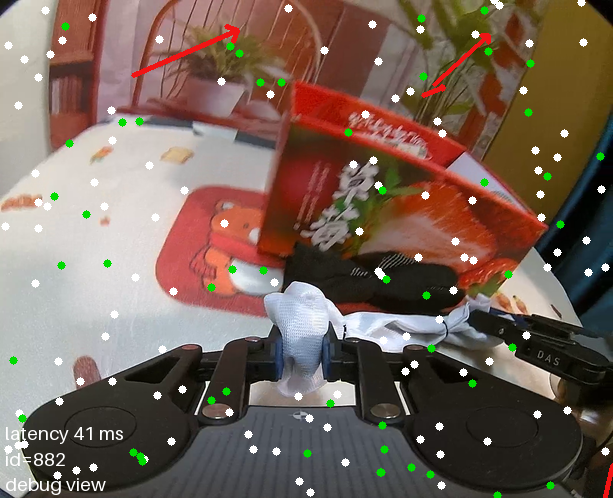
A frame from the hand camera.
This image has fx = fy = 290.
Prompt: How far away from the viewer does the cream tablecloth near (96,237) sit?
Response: about 215 millimeters

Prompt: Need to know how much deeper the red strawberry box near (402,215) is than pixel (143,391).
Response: about 168 millimeters

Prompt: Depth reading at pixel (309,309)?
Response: about 127 millimeters

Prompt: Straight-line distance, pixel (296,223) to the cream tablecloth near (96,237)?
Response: about 185 millimeters

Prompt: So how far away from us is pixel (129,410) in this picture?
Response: about 53 millimeters

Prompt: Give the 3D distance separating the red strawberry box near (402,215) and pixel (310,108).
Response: about 246 millimeters

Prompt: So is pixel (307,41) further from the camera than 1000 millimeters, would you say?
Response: no

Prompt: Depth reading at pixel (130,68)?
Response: about 502 millimeters

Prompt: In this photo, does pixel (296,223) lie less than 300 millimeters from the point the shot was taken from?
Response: yes

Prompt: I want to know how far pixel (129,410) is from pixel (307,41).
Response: about 695 millimeters

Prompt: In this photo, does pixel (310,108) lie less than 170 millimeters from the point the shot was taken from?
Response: no

